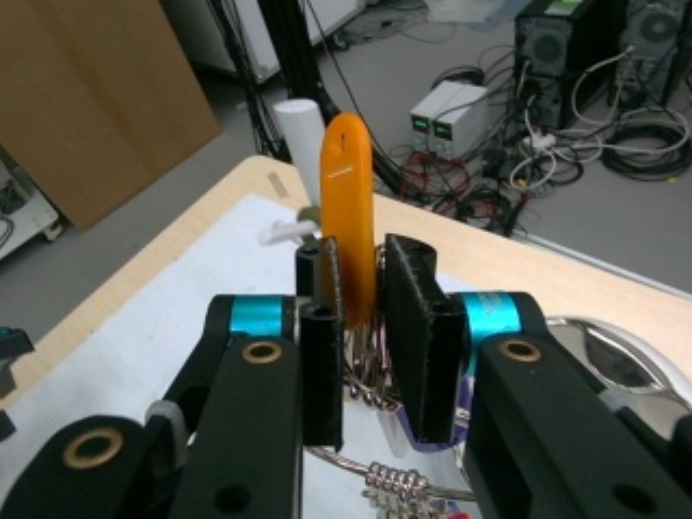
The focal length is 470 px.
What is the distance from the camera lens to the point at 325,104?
4.735 feet

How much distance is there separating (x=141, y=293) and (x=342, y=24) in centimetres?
235.0

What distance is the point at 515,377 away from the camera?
0.065 meters

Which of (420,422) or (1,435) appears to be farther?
(1,435)

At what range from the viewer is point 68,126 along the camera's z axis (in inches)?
64.00

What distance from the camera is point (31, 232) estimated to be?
176.6 centimetres

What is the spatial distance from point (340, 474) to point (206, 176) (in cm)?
172.2

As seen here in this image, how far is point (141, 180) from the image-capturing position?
6.335ft

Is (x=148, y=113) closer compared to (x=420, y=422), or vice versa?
(x=420, y=422)

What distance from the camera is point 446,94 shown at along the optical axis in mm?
1569

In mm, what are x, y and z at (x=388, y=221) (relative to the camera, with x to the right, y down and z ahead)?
(48, -44, 546)

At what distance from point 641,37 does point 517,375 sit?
5.451ft

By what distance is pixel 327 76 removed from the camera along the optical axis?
2204 millimetres

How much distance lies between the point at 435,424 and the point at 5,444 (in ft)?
1.768

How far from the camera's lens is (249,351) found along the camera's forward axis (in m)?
0.069

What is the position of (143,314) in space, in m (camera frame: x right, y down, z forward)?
(-0.232, 0.063, 0.525)

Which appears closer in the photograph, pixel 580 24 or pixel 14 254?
pixel 580 24

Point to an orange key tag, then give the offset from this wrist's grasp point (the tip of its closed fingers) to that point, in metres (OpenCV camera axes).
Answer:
(347,213), offset (-0.001, -0.017, -0.001)
